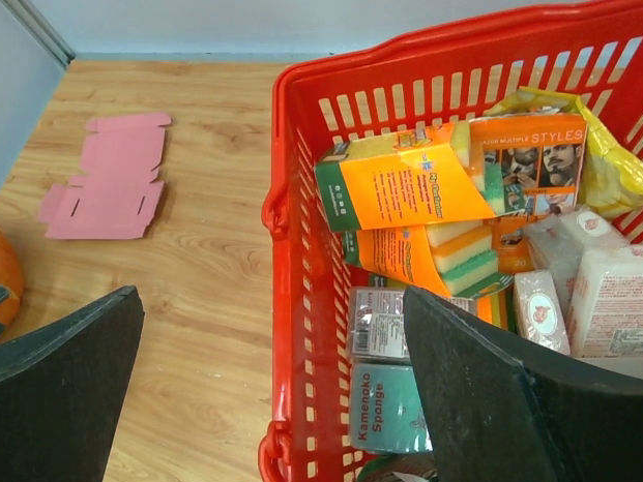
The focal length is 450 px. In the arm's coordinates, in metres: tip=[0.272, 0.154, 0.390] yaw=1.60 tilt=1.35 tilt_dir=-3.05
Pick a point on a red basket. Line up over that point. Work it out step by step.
Red basket: pixel (622, 52)
Where the gripper would land: (353, 399)
Error right in the image: about 0.243 m
Error up in the image: about 0.242 m
Image right, in the arm's axes = (cos(yaw), sin(yaw)) = (cos(1.60), sin(1.60)) = (-0.029, 1.000)
Image up, in the arm's axes = (-sin(yaw), cos(yaw)) = (-1.000, -0.029)
Move = error right * image right + error up * image up = 0.243 * (-0.029, 1.000) + 0.242 * (-1.000, -0.029) = (-0.249, 0.236) m
Target = tip + move = (0.272, 0.154) + (-0.249, 0.236) = (0.023, 0.390) m
Distance to move = sqrt((-0.249)^2 + 0.236^2) = 0.343 m
Already lined up (within 0.02 m)? 0.343 >= 0.02, so no
